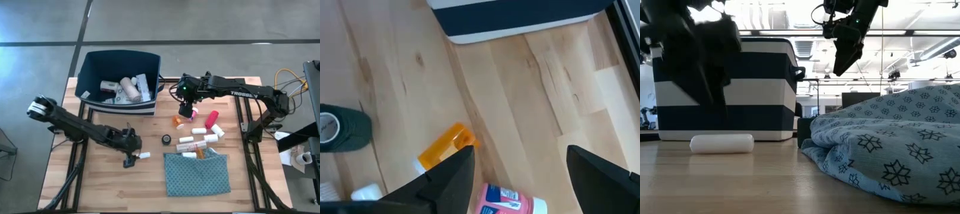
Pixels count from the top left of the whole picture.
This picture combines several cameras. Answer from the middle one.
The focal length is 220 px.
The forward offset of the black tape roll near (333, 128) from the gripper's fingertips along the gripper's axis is 4 in.
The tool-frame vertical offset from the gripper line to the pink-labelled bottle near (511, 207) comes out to 5 in down.
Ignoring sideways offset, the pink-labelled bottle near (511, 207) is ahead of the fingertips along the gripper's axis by 4 in.
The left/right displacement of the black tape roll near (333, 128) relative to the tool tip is 8 in left.
